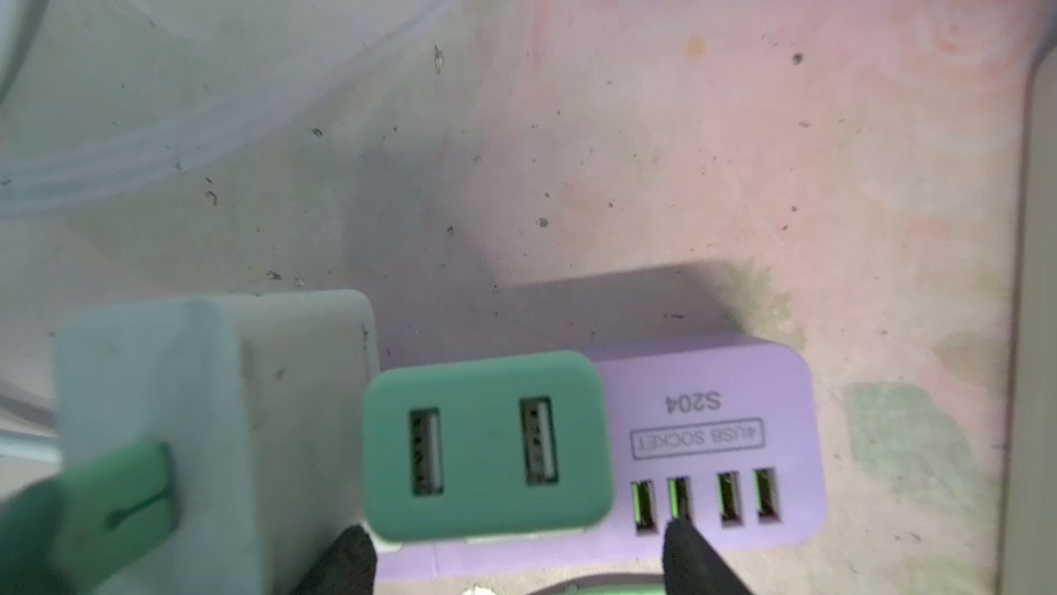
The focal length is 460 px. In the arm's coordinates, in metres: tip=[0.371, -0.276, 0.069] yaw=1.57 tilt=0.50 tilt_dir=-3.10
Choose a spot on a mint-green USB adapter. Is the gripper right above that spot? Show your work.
Mint-green USB adapter: at (487, 449)
Spot straight below the gripper: (521, 437)
Error right in the image ≈ -0.004 m
Error up in the image ≈ 0.021 m (measured parallel to the ground, though from here the point appears below the landing spot)
Image right, in the arm's axes = (cos(yaw), sin(yaw)) = (cos(1.57), sin(1.57)) = (0.001, 1.000)
Image up, in the arm's axes = (-sin(yaw), cos(yaw)) = (-1.000, 0.001)
Move = error right * image right + error up * image up = -0.004 * (0.001, 1.000) + 0.021 * (-1.000, 0.001) = (-0.021, -0.004) m
Target = tip + move = (0.371, -0.276) + (-0.021, -0.004) = (0.350, -0.280) m
Distance to move = sqrt((-0.021)^2 + (-0.004)^2) = 0.021 m
Lined up (within 0.02 m)? 0.021 >= 0.02, so no
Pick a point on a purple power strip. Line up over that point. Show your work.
Purple power strip: at (709, 402)
Spot straight below the gripper: (521, 437)
Error right in the image ≈ 0.049 m
Error up in the image ≈ 0.018 m
Image right, in the arm's axes = (cos(yaw), sin(yaw)) = (cos(1.57), sin(1.57)) = (0.001, 1.000)
Image up, in the arm's axes = (-sin(yaw), cos(yaw)) = (-1.000, 0.001)
Move = error right * image right + error up * image up = 0.049 * (0.001, 1.000) + 0.018 * (-1.000, 0.001) = (-0.018, 0.049) m
Target = tip + move = (0.371, -0.276) + (-0.018, 0.049) = (0.353, -0.227) m
Distance to move = sqrt((-0.018)^2 + 0.049^2) = 0.052 m
Lined up to begin with (within 0.02 m)? 0.052 >= 0.02, so no
